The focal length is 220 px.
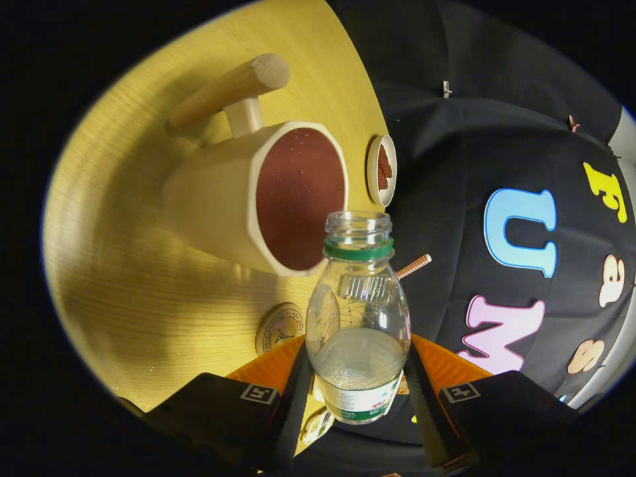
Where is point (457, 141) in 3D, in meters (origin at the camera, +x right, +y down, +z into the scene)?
(0.518, -0.452, 0.639)

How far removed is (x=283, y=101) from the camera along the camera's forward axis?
20.6 centimetres

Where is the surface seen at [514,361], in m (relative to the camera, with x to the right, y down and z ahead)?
(0.590, 0.451, 0.352)

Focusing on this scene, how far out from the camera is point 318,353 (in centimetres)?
10.2

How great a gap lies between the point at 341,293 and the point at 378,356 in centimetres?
4.3

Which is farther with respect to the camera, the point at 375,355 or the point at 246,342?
the point at 246,342

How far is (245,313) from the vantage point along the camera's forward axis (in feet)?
0.710

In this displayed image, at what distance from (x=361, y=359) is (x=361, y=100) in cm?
54.2

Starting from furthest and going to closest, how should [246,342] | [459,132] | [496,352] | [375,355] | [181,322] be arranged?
[459,132]
[496,352]
[246,342]
[181,322]
[375,355]

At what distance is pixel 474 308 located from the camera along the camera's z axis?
1.565 feet

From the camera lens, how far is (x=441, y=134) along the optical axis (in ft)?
2.245

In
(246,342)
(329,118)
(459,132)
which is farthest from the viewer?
(459,132)

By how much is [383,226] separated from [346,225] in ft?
0.054

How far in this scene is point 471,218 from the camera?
0.546 m

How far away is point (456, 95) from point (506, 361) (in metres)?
1.212

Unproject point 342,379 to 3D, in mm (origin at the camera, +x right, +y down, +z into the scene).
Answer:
(9, 88, 95)

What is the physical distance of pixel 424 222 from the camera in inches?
24.36

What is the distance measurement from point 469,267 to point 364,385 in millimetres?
592

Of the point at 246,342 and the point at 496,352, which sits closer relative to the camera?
the point at 246,342

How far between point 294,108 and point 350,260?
24.5cm

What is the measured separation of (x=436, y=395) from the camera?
2.23 inches

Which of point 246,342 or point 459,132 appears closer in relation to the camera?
point 246,342

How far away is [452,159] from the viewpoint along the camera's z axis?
62.7cm
